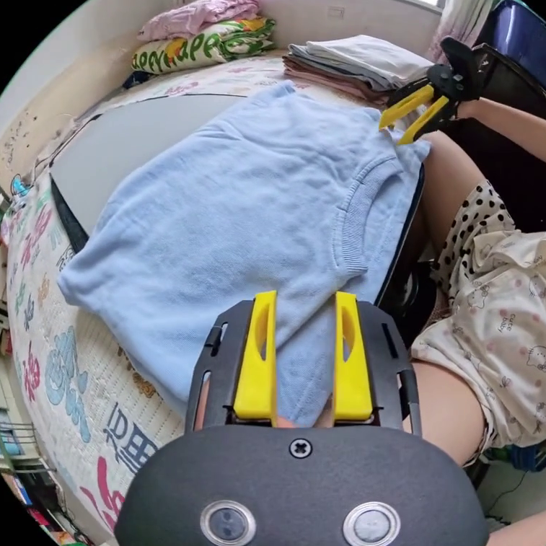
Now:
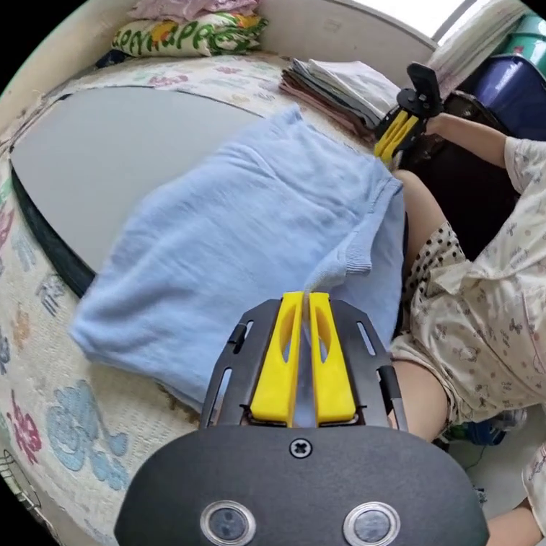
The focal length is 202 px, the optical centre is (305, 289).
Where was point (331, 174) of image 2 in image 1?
[308, 126]
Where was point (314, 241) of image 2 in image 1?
[271, 185]
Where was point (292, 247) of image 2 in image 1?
[244, 192]
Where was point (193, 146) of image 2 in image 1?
[178, 131]
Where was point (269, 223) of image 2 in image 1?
[226, 175]
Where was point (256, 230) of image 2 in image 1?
[211, 183]
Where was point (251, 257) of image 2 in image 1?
[199, 206]
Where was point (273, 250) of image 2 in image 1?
[223, 197]
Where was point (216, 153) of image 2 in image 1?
[195, 132]
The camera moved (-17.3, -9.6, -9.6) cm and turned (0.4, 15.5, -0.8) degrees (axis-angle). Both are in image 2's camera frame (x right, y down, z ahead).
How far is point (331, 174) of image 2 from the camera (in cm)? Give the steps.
In image 1: (308, 126)
Lens distortion: too large to triangulate
Depth by eye ≈ 51.5 cm
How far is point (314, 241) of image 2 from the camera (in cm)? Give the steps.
In image 1: (271, 185)
Lens distortion: too large to triangulate
Depth by eye ≈ 42.3 cm
